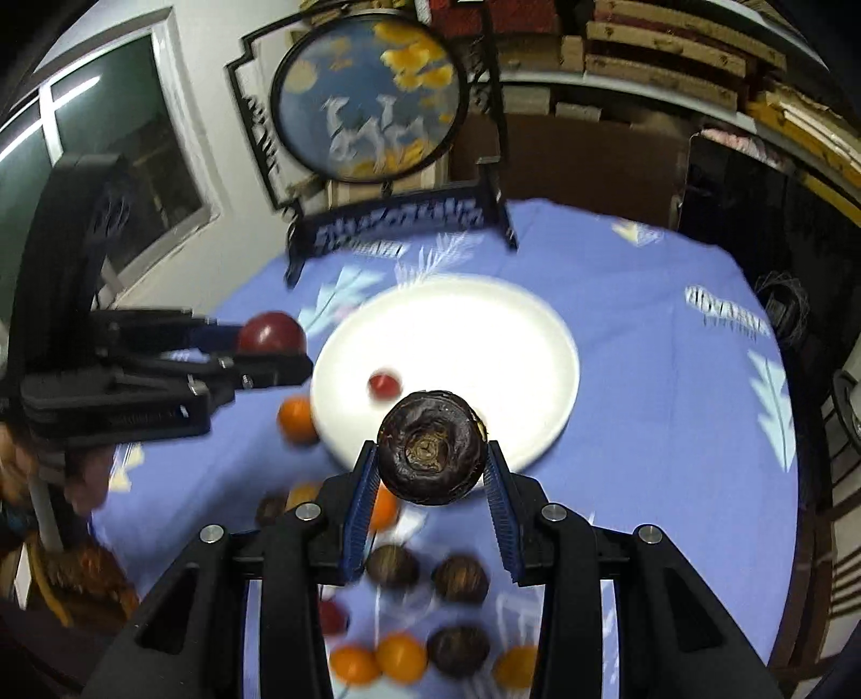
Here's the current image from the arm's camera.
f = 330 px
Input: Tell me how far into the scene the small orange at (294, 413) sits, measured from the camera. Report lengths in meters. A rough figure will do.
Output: 0.28 meters
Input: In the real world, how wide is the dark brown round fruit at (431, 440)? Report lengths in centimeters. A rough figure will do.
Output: 4 centimeters
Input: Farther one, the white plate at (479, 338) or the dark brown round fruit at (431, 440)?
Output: the white plate
